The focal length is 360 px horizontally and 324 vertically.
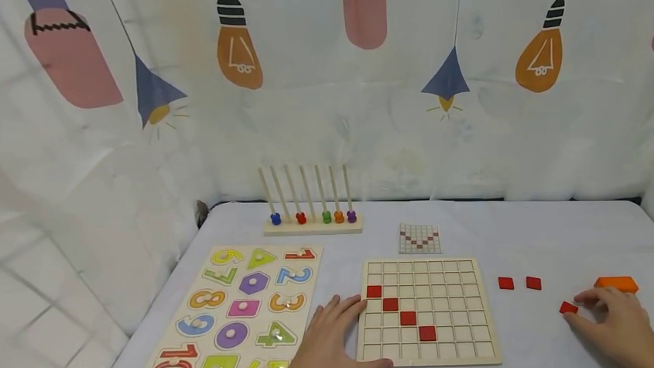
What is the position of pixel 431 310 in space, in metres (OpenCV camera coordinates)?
(0.178, 0.242, 0.592)

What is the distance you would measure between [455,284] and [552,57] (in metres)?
0.49

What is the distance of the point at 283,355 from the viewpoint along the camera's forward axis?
573 millimetres

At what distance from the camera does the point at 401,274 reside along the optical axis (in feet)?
2.19

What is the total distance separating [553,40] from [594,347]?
1.868ft

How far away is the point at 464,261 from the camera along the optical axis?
2.189ft

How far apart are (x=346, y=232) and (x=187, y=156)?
1.222 ft

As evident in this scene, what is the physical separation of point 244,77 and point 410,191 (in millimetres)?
444

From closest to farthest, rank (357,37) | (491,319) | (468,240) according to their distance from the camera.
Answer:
(491,319), (357,37), (468,240)

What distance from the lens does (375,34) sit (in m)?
0.63

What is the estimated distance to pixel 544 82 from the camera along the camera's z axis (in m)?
0.61

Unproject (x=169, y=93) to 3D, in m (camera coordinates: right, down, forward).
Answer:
(-0.284, -0.186, 0.742)

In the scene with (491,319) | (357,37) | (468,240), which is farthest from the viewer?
(468,240)

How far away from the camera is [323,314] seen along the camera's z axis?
23.45 inches

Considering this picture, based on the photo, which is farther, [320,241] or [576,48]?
[320,241]

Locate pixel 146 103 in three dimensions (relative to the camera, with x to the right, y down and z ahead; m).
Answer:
(-0.298, -0.150, 0.684)

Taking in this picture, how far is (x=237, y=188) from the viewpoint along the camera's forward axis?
0.91 meters

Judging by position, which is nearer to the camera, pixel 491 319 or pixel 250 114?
pixel 491 319

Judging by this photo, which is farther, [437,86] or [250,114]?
[250,114]

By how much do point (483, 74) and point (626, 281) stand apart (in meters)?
0.50

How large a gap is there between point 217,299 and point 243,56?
478mm

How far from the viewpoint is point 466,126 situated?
740mm

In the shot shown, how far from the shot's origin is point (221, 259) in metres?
0.76
